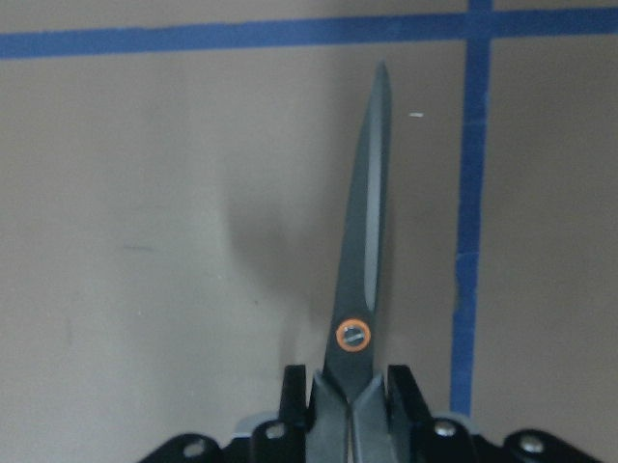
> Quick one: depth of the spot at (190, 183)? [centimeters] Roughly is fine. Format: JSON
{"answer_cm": 19}
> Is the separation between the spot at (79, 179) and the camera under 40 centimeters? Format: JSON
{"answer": true}
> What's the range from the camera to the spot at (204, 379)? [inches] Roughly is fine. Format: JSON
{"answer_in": 8}
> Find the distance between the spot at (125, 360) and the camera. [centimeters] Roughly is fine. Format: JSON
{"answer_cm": 21}
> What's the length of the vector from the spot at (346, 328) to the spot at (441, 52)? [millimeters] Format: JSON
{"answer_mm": 115}
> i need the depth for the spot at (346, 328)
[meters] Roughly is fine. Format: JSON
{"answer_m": 0.14}
